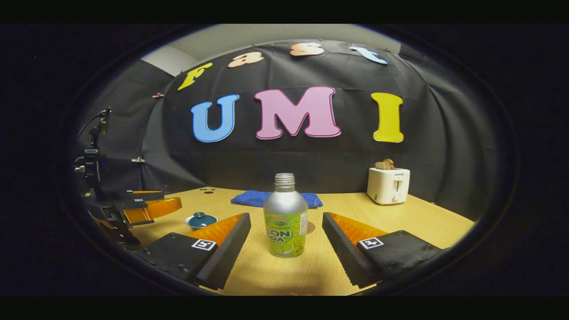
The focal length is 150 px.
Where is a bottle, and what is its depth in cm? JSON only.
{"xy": [285, 207], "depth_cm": 19.6}
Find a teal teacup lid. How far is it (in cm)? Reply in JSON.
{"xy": [198, 221], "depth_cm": 26.7}
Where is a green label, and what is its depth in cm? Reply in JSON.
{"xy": [285, 226], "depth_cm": 19.6}
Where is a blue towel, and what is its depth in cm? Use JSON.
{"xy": [254, 198], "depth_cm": 52.2}
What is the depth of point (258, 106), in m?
0.602
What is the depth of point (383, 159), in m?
0.533
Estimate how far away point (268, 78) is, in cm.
56.5
